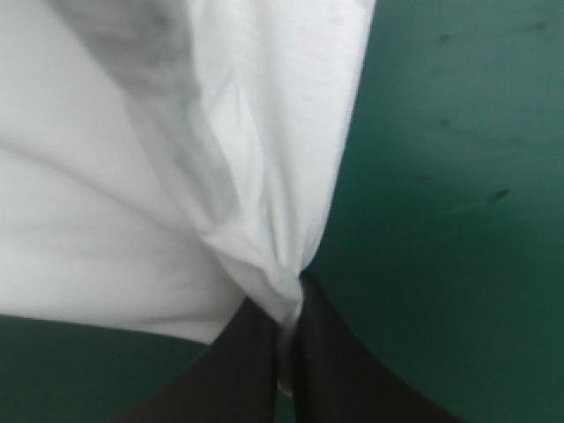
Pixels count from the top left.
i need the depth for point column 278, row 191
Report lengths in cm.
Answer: 10.7 cm
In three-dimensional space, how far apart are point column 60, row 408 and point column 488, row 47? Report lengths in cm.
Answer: 16.9 cm
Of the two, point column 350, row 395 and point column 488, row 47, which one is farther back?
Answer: Point column 488, row 47
